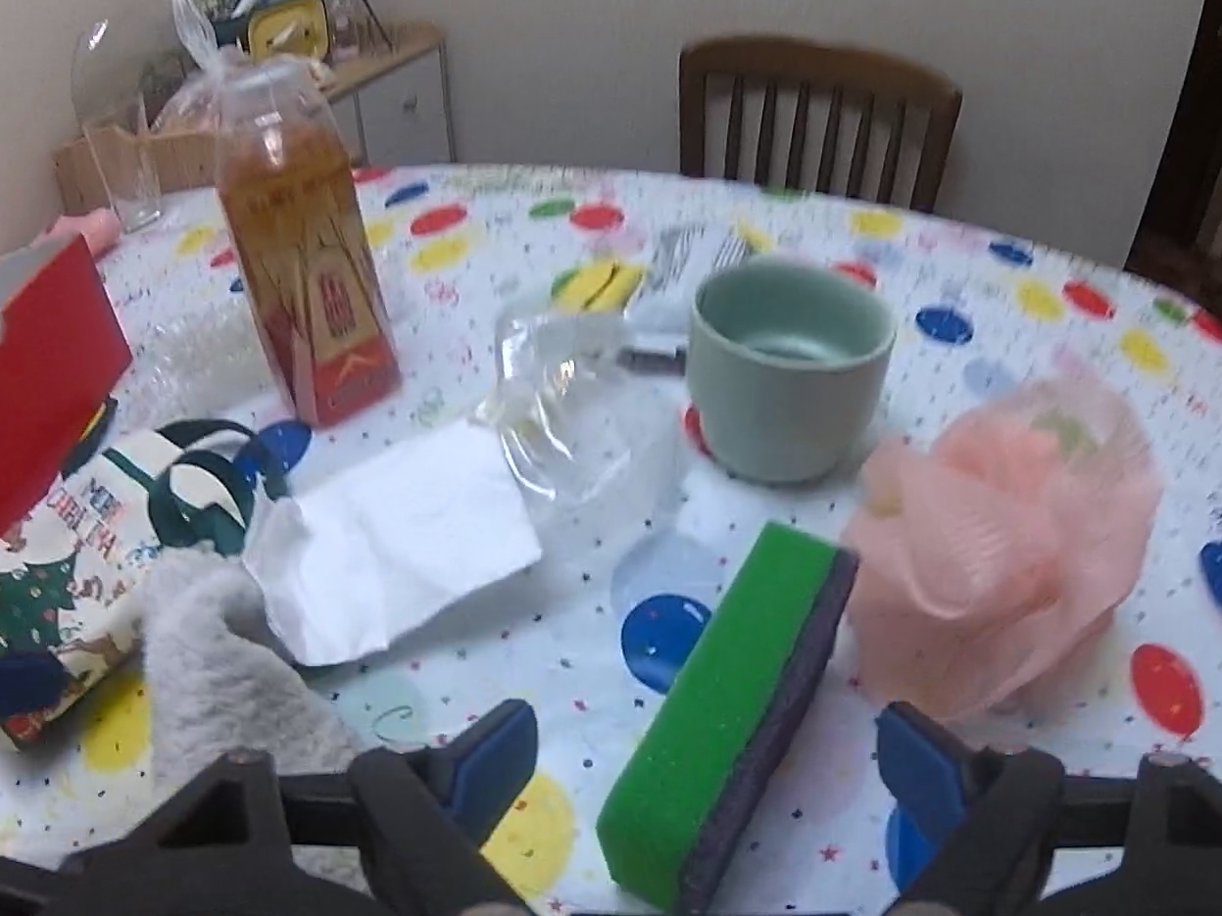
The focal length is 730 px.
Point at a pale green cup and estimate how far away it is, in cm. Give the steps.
Location: (797, 420)
Edges: (687, 356), (881, 391)
Span in pixels = √((881 − 687)² + (391 − 356)²) = 197 px
Real span ≈ 8.2 cm
Depth = focal length × real span / span in pixels = 730 × 8.2 / 197 = 30.4 cm
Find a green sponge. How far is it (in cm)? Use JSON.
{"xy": [682, 800], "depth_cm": 16.5}
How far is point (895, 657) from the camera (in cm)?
22.6
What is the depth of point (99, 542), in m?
0.255
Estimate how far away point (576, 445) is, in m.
0.280
